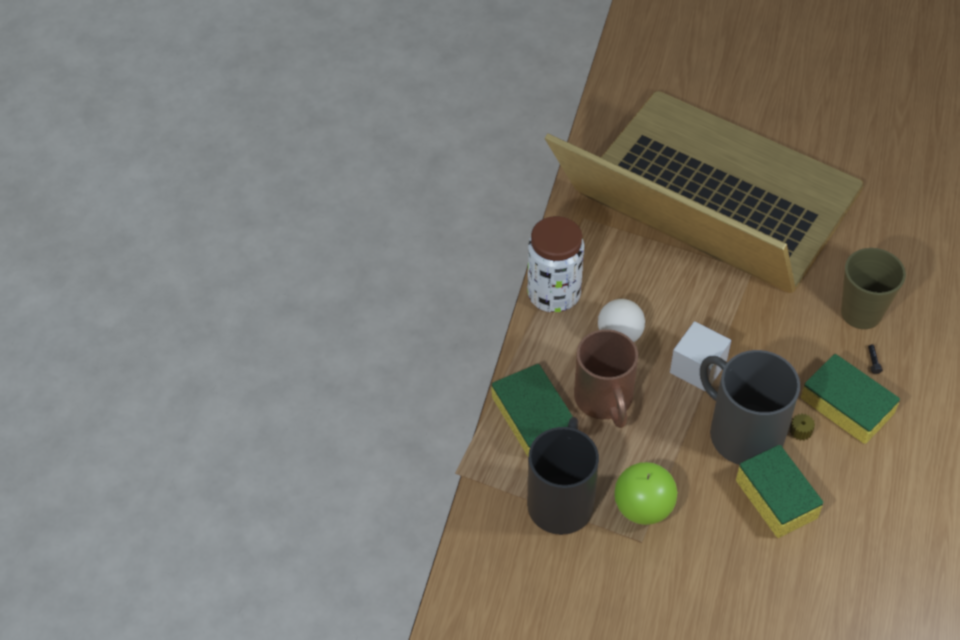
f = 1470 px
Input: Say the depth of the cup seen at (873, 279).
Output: 1.82 meters
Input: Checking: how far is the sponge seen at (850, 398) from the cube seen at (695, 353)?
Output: 0.19 meters
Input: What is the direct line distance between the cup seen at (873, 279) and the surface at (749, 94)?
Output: 0.38 meters
